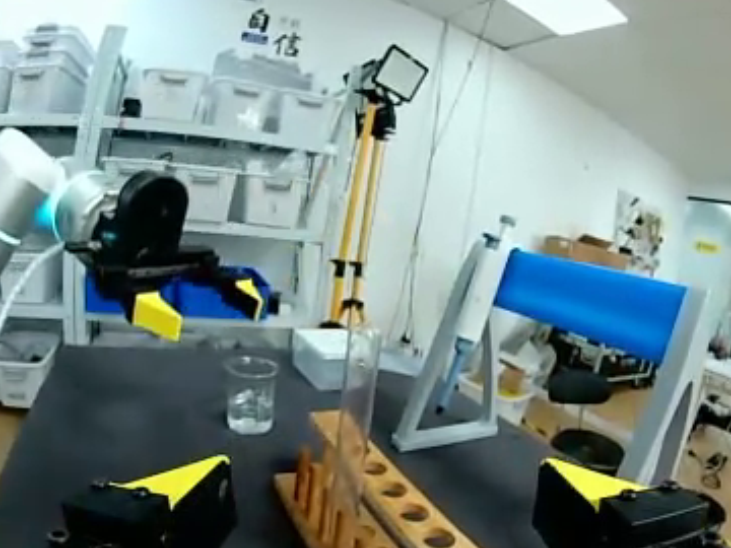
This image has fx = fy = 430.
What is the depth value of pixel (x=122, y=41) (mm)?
About 1462 mm.
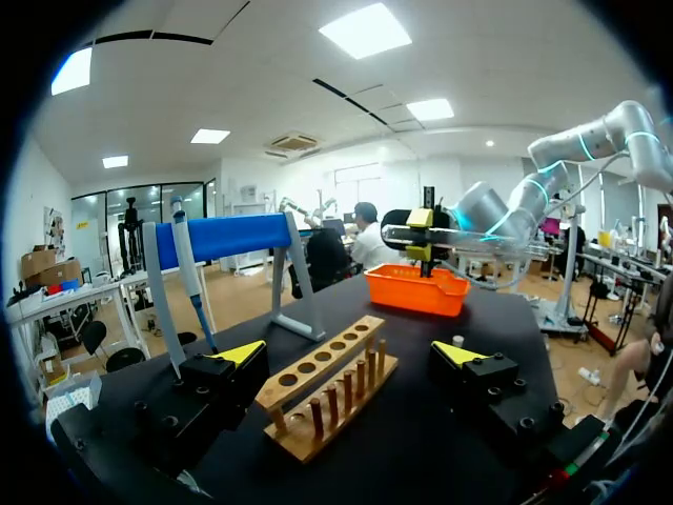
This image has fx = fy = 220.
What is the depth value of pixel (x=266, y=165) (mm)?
About 4790 mm.
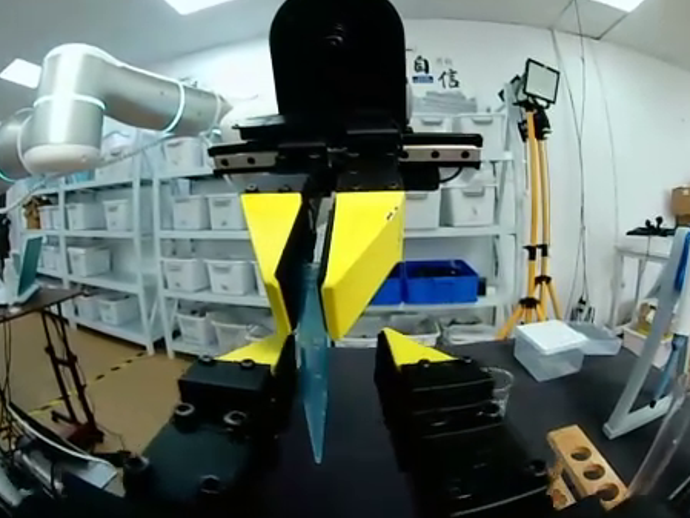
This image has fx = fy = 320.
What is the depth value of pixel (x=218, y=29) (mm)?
About 2087 mm.
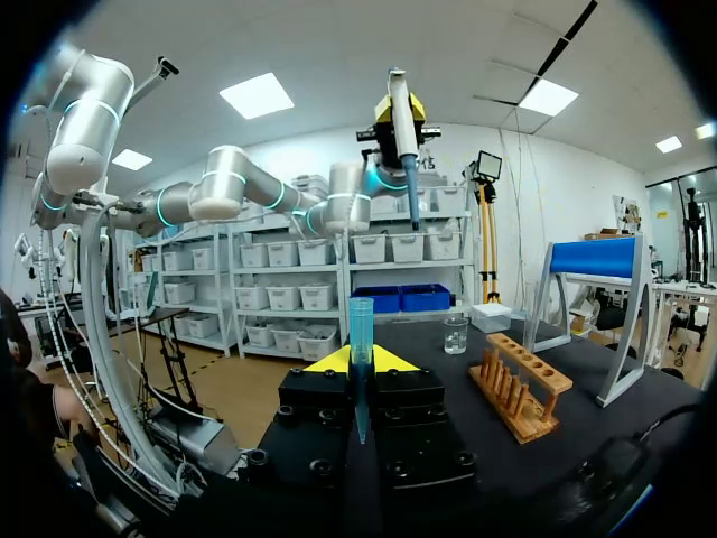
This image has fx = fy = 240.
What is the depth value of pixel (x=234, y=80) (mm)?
About 1426 mm.
